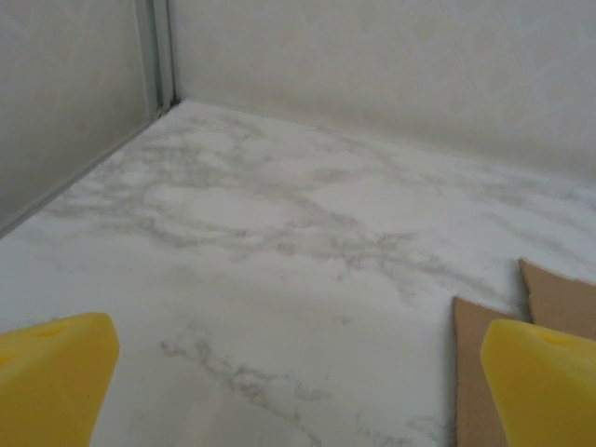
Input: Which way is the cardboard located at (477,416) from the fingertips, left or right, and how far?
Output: 0.095 m right
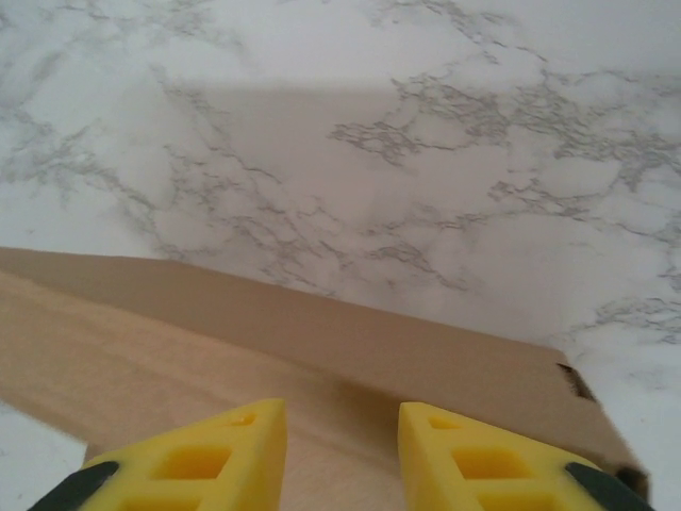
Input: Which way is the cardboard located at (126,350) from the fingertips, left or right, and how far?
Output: 0.072 m left
